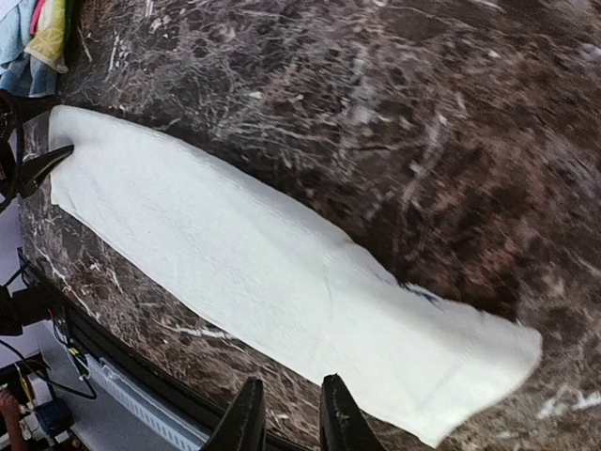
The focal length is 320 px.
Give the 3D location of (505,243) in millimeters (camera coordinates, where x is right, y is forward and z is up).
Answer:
(105, 134, -9)

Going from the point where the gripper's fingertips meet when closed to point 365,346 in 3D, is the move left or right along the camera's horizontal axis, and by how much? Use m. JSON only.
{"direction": "right", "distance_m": 0.041}

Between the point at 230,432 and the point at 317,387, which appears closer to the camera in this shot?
the point at 230,432

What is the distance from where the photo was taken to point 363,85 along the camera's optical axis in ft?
0.512

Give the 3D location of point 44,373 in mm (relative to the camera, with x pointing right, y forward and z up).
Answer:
(-634, 596, -377)

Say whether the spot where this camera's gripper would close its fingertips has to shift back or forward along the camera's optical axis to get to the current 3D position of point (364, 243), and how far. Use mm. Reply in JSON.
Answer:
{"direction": "forward", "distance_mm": 77}

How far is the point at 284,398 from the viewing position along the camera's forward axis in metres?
0.218

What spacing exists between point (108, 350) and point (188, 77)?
0.350 meters

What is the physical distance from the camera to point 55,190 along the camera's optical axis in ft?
1.093

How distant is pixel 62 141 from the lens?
1.037ft

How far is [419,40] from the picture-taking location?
0.137m

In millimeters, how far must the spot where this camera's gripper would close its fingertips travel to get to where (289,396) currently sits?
141

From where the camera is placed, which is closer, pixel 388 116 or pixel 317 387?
pixel 388 116

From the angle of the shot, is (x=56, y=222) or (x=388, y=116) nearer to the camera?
(x=388, y=116)

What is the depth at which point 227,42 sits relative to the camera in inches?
7.56

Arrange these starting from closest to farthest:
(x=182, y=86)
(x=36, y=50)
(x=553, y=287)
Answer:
(x=553, y=287) → (x=182, y=86) → (x=36, y=50)

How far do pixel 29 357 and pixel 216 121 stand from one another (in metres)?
0.805

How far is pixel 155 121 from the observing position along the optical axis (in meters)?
0.237

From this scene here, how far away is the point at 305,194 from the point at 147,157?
13.8 cm

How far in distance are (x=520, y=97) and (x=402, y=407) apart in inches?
7.15

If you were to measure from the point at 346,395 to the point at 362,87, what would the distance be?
14.4 centimetres

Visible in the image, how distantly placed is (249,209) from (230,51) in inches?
4.28

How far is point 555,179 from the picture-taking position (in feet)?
0.383

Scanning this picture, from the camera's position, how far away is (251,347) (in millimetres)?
224

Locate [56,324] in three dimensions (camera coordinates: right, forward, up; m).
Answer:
(-0.399, 0.428, -0.167)

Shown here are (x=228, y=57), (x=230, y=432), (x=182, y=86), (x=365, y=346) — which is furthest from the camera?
(x=182, y=86)

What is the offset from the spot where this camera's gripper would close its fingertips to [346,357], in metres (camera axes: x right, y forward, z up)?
(0.033, 0.087, -0.027)
